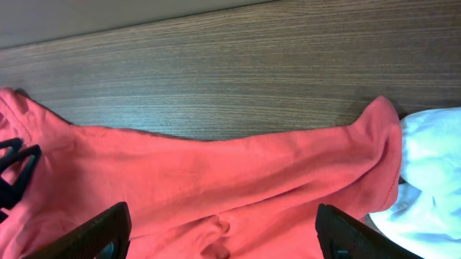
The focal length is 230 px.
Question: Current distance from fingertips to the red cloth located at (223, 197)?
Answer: Around 17.4 cm.

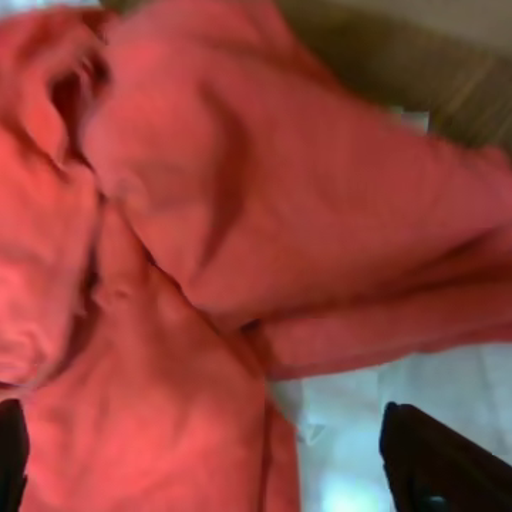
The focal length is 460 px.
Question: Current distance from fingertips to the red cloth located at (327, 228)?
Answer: Around 6.0 cm.

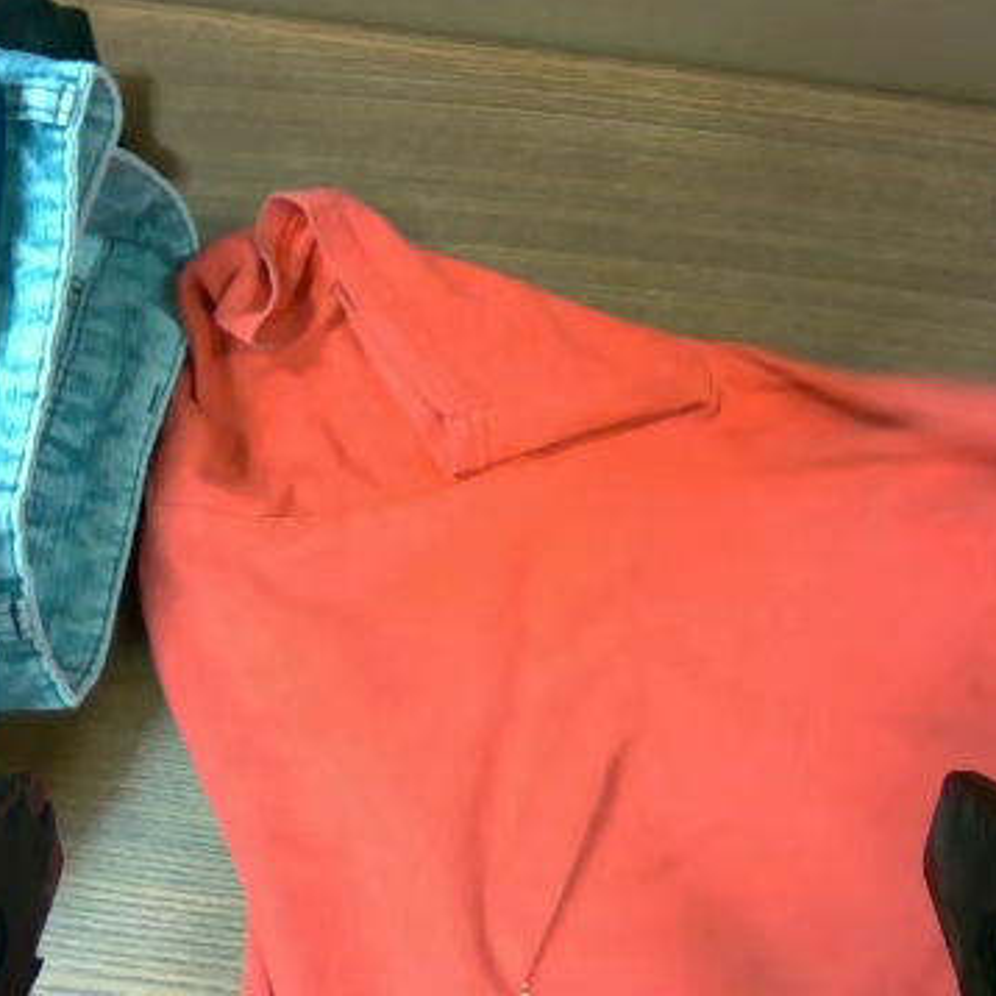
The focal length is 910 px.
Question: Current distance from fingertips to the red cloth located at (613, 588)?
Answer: Around 23.1 cm.

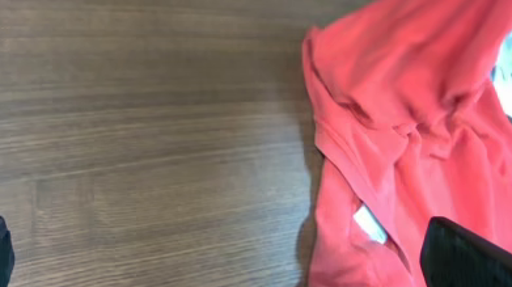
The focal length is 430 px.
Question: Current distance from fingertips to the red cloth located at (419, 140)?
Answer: Around 38.3 cm.

